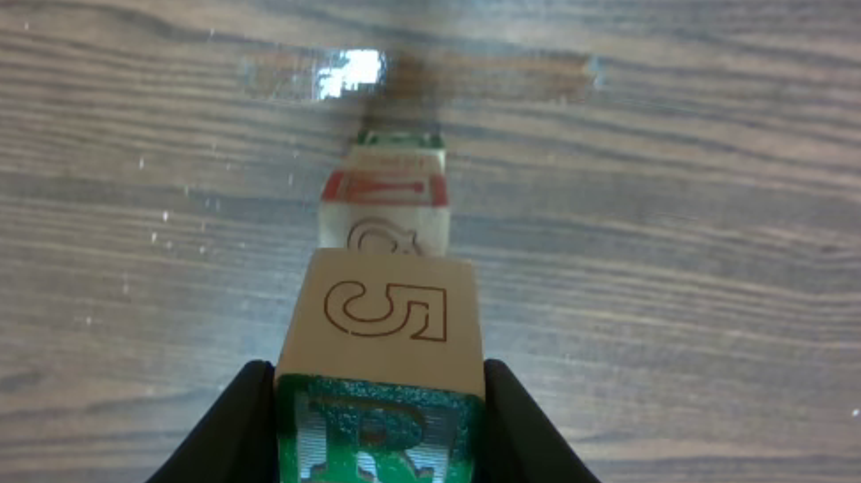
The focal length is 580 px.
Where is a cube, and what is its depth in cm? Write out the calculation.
Pixel: (380, 370)
Edge pixels: (276, 371), (483, 389)
Apparent size = √((483 - 276)² + (389 - 371)²) = 208 px
Real size ≈ 2.9 cm
Depth = focal length · real size / apparent size = 580 · 2.9 / 208 = 8.1 cm
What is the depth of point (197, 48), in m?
0.211
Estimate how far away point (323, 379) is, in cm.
8.1
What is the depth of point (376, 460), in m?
0.085
